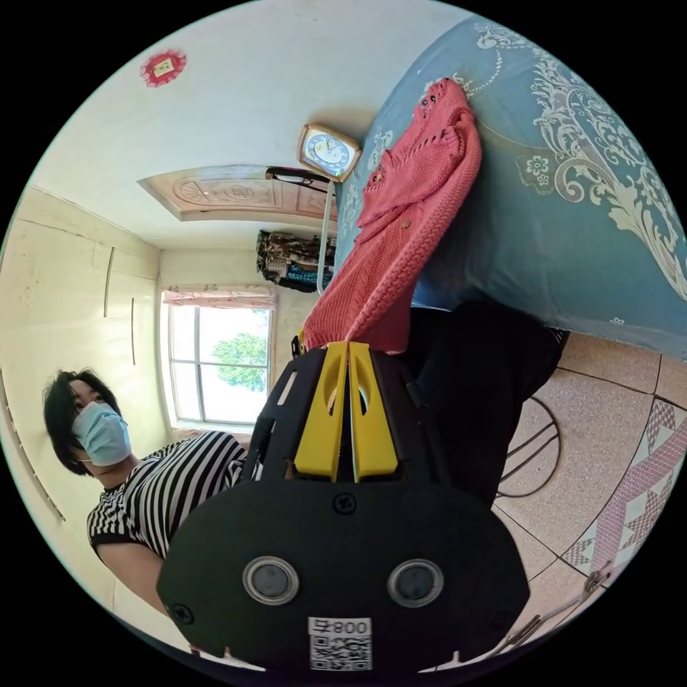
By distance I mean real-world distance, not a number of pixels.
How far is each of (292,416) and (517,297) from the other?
325 millimetres

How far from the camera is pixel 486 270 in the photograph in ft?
0.772

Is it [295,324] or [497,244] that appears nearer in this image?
[497,244]

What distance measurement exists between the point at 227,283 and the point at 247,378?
5.655ft

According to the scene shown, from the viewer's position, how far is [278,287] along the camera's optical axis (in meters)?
2.958

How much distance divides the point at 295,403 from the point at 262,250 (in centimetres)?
268.9

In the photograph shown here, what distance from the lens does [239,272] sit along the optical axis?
2.802 metres

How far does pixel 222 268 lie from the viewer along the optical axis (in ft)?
8.918

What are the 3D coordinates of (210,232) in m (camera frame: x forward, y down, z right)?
(2.088, -1.583, -1.848)

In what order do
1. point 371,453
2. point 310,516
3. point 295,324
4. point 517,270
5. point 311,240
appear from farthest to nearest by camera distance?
point 295,324 → point 311,240 → point 517,270 → point 371,453 → point 310,516

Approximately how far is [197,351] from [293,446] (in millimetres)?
3987

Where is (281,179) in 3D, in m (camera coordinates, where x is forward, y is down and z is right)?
(1.154, -1.285, -0.491)

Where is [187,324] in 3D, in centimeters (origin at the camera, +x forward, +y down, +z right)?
(288.4, -43.6, -281.1)

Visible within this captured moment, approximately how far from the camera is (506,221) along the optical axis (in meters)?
0.180

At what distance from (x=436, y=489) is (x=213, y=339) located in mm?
3839

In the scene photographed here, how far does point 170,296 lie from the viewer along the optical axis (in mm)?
2541

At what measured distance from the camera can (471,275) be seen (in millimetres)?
263

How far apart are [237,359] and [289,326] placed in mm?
1145

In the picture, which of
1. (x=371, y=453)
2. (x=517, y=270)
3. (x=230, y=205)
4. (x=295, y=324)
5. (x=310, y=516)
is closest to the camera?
(x=310, y=516)

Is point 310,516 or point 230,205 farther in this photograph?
point 230,205

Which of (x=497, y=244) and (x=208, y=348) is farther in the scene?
(x=208, y=348)

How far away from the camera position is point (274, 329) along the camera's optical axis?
124.55 inches

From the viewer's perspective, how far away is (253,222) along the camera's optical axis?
191.3 centimetres
